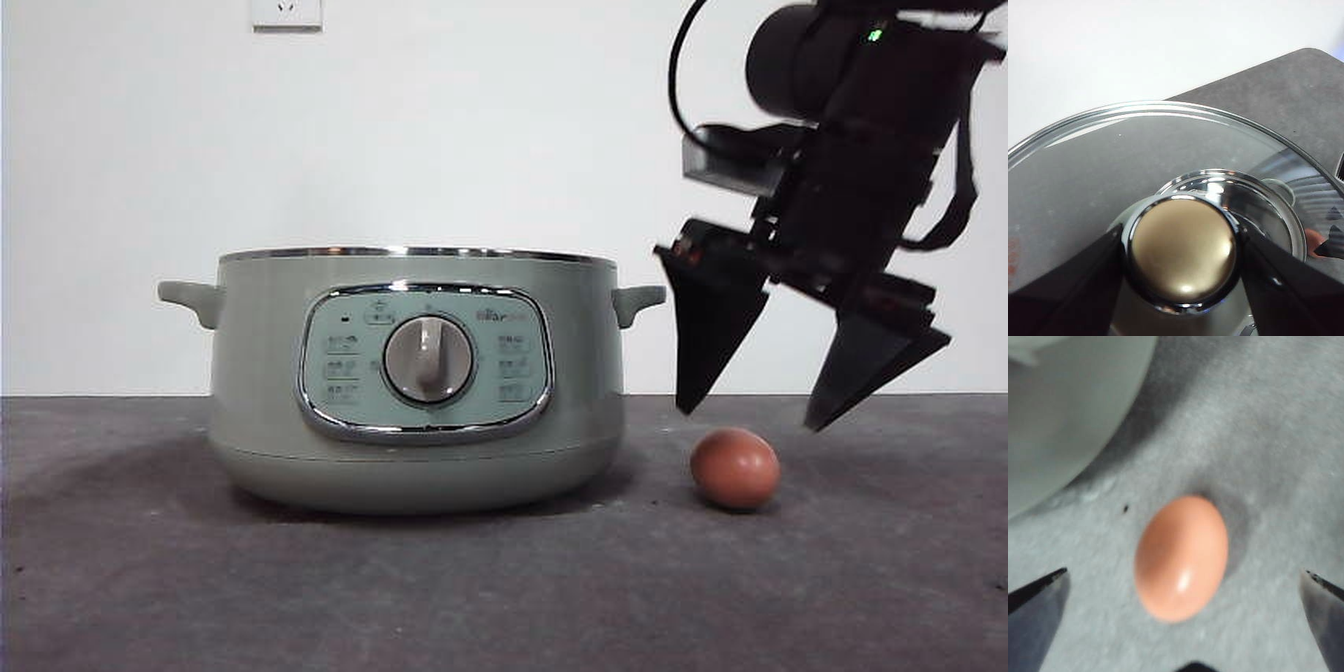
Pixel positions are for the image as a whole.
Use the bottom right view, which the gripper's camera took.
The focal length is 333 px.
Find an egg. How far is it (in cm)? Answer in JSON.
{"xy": [1182, 558], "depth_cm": 14.6}
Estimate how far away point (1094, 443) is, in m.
0.16
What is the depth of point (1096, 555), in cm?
18.7
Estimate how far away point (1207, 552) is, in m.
0.15
